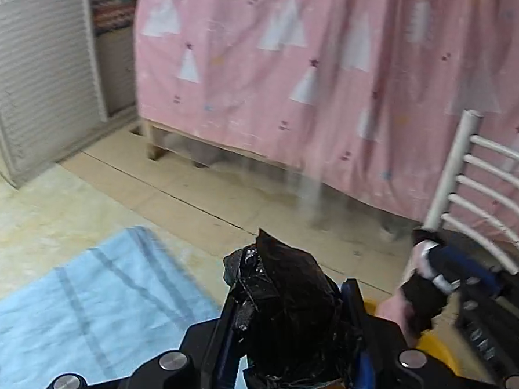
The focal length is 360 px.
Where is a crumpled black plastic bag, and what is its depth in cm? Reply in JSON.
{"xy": [290, 322], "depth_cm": 9.7}
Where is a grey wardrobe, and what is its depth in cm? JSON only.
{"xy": [29, 32], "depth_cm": 133.7}
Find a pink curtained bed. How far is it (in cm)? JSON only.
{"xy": [377, 32], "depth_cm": 105.7}
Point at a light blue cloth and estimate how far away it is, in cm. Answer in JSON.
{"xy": [87, 310], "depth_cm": 28.4}
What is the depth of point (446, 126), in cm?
112.5
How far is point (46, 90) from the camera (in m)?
1.586
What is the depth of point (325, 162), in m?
1.316
